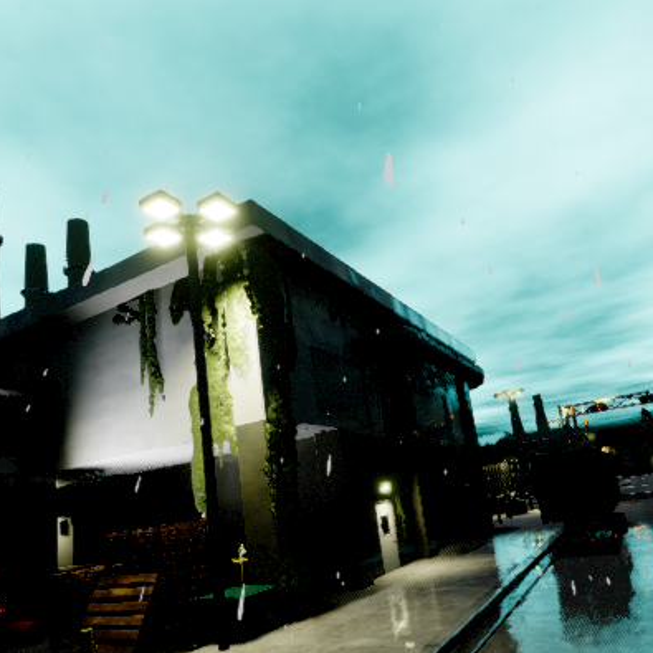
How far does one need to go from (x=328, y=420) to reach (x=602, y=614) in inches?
342

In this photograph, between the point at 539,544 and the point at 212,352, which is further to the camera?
the point at 539,544

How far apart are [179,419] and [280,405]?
3.56m

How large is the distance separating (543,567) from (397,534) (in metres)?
5.35

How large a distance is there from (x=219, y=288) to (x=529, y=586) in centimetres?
1171

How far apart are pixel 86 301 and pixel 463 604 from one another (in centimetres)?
1421

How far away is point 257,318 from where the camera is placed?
14.0 m

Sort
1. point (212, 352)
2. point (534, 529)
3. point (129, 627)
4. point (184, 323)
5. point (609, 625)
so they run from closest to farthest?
point (609, 625)
point (129, 627)
point (212, 352)
point (184, 323)
point (534, 529)

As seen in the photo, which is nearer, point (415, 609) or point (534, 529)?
point (415, 609)

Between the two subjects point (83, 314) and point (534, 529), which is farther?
point (534, 529)

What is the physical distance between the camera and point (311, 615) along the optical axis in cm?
1225

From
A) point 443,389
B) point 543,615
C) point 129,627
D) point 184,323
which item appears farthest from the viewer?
point 443,389

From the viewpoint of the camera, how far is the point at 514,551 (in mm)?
18940

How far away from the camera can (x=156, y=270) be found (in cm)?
1588

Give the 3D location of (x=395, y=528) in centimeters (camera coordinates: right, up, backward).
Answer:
(264, -770, -1917)

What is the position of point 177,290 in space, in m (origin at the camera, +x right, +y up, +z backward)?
(-4.52, 1.00, -16.50)

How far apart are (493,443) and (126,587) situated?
233 ft

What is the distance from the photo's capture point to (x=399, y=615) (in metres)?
11.1

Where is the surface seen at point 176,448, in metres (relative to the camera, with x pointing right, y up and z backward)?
(-4.71, -3.91, -16.32)

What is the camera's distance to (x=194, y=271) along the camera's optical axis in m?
12.8

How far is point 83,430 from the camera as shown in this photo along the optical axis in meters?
17.5

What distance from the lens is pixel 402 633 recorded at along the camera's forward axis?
31.5ft

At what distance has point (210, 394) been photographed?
48.4ft
